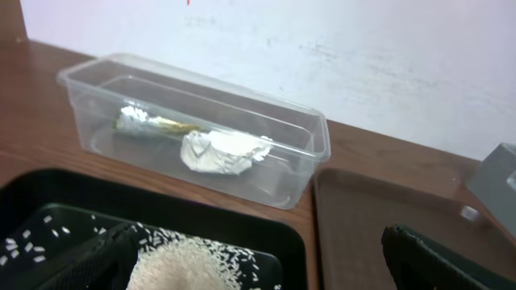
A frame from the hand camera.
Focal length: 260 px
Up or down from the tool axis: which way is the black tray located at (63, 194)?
It's down.
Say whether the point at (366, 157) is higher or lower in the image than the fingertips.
In the image, the point at (366, 157) appears higher than the fingertips.
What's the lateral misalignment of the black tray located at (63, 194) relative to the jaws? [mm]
I'd say 194 mm to the left.
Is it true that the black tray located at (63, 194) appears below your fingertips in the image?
No.
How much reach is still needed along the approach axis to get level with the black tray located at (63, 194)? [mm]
Around 138 mm forward.
